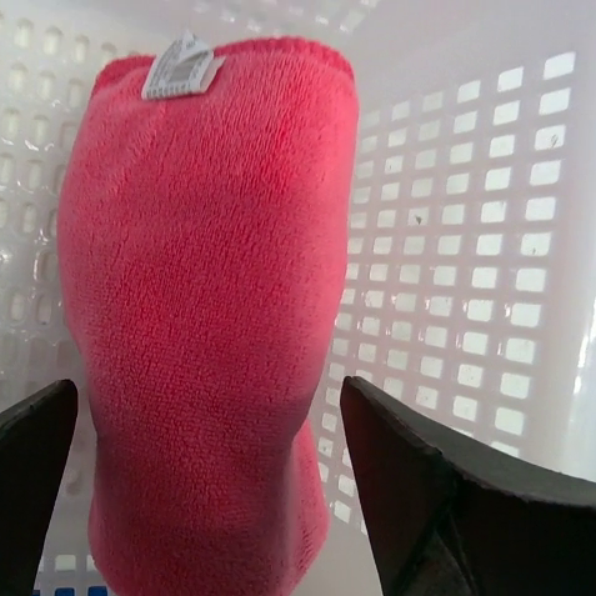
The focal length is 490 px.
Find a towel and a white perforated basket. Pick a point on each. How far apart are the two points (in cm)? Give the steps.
Towel: pixel (205, 203), depth ≈ 12.0 cm
White perforated basket: pixel (485, 300), depth ≈ 14.9 cm
Gap in the image plane ≈ 8.8 cm
Depth gap = 14.9 − 12.0 = 2.9 cm
Total distance = √(gap in the image plane² + depth gap²) = √(8.8² + 2.9²) = 9.3 cm
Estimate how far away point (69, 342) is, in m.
0.179
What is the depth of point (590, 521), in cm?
4.8
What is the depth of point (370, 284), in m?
0.191
